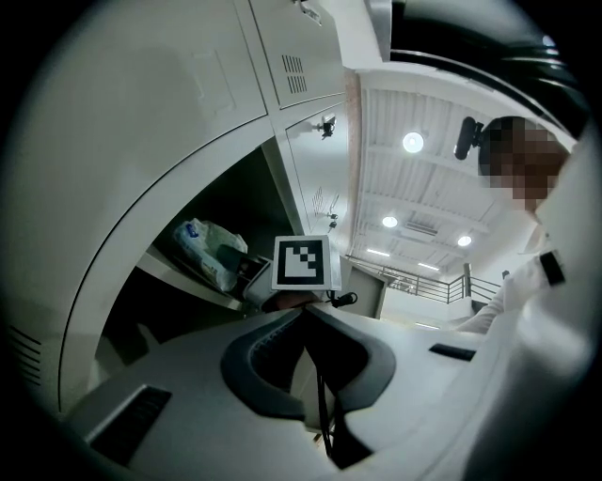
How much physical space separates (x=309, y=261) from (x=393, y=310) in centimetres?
518.5

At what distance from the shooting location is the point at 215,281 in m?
0.188

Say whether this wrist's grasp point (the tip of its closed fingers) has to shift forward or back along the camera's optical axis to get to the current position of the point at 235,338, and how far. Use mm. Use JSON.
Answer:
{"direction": "back", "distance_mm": 52}

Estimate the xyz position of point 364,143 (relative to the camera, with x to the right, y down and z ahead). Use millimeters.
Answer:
(1598, -2424, 3042)

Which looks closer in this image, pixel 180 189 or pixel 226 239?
pixel 180 189

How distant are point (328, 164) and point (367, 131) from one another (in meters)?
3.682

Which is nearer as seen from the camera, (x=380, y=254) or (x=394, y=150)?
(x=394, y=150)

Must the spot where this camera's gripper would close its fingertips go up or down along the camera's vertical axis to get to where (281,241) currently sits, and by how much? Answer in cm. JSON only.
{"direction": "up", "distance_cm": 4.9}

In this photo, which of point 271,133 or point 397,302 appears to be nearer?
point 271,133

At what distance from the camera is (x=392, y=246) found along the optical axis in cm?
506.8

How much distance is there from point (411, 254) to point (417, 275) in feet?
3.007

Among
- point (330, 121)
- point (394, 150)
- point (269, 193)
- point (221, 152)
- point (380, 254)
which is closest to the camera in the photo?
point (221, 152)

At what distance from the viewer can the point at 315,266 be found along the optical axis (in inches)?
6.03

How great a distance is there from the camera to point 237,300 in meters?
0.276

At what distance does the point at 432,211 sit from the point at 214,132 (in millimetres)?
5082

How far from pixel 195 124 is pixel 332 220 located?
53.9cm

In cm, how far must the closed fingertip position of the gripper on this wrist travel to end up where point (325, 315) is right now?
2.8

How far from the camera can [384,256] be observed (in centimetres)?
541.7

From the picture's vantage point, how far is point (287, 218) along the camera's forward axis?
0.319m

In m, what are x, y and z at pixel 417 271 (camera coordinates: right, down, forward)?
(4.578, 1.342, 4.642)

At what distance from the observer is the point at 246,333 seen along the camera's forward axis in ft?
0.206

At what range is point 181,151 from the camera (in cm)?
8.5

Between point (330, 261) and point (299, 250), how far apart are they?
38 millimetres

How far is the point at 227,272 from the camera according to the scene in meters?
0.193

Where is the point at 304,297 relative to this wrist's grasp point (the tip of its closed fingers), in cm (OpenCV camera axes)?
(-0.5, 1.9, 5.5)

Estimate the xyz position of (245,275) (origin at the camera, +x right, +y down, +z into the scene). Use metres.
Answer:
(-0.078, 0.052, 0.185)

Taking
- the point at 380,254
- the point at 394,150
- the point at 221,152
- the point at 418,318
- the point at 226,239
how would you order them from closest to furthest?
the point at 221,152 → the point at 226,239 → the point at 394,150 → the point at 418,318 → the point at 380,254
